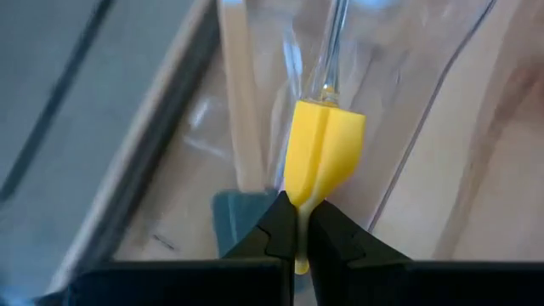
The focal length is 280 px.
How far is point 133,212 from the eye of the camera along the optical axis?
0.799 feet

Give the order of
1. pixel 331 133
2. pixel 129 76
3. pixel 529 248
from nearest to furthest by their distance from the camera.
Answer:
pixel 331 133 → pixel 529 248 → pixel 129 76

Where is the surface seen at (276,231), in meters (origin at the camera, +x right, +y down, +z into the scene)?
(0.001, 0.020, 0.072)

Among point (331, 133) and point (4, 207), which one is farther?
point (4, 207)

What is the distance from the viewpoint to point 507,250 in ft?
0.645

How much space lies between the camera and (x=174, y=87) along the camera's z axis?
24.7cm

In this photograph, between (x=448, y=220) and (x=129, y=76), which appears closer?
(x=448, y=220)

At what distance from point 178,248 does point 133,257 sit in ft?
0.143

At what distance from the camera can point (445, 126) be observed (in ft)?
0.708

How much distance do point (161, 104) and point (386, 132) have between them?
0.198m

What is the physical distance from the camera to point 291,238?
0.229 feet

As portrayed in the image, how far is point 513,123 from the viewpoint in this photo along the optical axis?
0.682 ft

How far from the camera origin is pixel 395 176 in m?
0.217

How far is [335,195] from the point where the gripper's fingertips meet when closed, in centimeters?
12.0

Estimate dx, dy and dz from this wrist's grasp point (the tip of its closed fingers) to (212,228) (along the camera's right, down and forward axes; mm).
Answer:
(-62, 43, 124)

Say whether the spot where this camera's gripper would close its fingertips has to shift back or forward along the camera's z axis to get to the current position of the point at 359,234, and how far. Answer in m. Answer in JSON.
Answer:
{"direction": "back", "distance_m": 0.039}

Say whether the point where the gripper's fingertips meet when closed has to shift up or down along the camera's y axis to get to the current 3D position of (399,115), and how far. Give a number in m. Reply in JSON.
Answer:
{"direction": "up", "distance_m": 0.052}

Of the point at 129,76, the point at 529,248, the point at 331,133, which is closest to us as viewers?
the point at 331,133

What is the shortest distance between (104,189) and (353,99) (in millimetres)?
237

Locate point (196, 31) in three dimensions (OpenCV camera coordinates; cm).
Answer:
(-7.2, -11.5, 25.5)

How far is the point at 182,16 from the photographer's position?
264 millimetres

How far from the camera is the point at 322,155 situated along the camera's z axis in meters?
0.088

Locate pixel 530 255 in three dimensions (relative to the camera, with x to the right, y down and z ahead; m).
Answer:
(0.182, 0.071, 0.194)

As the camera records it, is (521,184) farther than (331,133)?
Yes

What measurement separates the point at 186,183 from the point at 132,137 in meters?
0.070

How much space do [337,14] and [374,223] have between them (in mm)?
183

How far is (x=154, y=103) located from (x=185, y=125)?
37 mm
